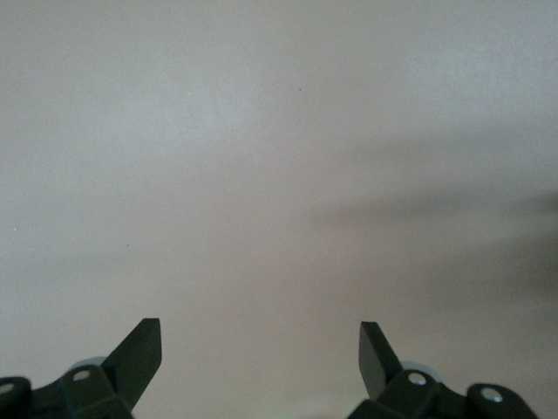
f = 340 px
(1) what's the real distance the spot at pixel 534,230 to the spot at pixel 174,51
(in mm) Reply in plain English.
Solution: The straight-line distance between the spot at pixel 534,230 and the spot at pixel 174,51 is 616 mm.
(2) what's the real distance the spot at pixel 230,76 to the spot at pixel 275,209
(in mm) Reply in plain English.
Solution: The straight-line distance between the spot at pixel 230,76 and the spot at pixel 275,209 is 211 mm.
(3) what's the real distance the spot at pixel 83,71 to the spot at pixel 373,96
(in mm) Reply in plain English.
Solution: The straight-line distance between the spot at pixel 83,71 and the spot at pixel 373,96 is 432 mm.
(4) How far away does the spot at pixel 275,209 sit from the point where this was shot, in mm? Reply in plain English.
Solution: The depth of the spot at pixel 275,209 is 540 mm.
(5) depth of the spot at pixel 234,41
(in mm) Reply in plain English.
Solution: The spot at pixel 234,41 appears at a camera distance of 481 mm.
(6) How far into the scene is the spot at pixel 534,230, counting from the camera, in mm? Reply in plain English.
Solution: Measured from the camera, the spot at pixel 534,230 is 530 mm away.
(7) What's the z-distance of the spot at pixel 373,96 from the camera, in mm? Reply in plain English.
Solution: From where the picture was taken, the spot at pixel 373,96 is about 492 mm away.
